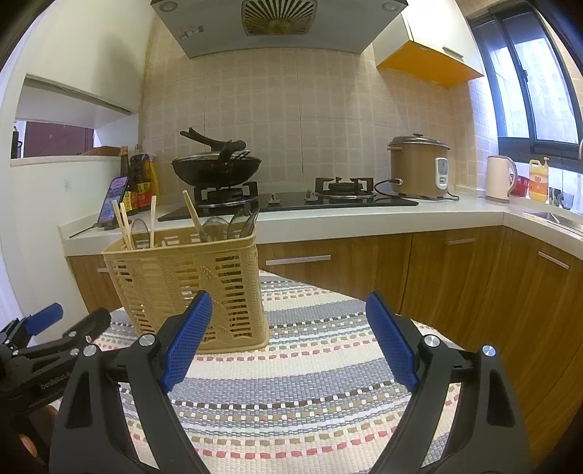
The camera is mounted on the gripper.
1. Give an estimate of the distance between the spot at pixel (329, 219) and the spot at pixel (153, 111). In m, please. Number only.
1.045
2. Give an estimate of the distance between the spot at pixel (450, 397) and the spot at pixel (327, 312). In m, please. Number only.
0.214
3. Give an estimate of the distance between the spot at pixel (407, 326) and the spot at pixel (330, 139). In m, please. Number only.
1.051
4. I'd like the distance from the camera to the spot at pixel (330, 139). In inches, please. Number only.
38.8
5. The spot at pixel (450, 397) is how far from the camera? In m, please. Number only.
0.141
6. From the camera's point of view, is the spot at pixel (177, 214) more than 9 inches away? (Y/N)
Y
